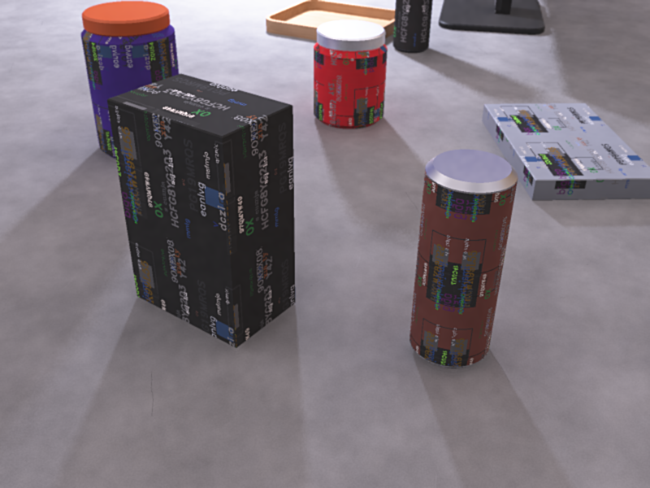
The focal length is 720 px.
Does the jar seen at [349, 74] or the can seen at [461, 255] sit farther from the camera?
the jar

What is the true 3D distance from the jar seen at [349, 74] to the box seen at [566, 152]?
0.237 m

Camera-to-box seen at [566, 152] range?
0.706 m

